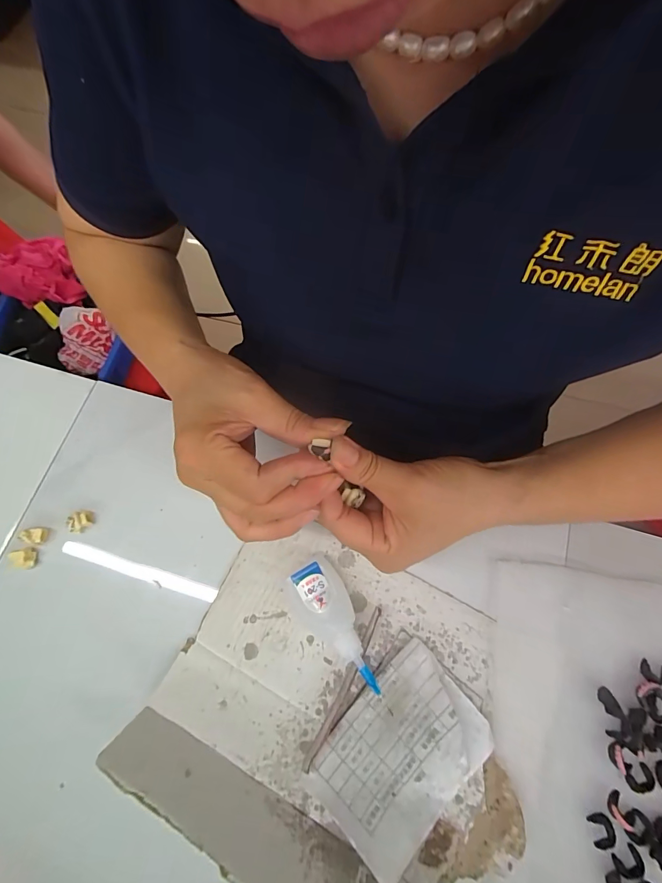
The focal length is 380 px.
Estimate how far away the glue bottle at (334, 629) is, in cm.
25.5
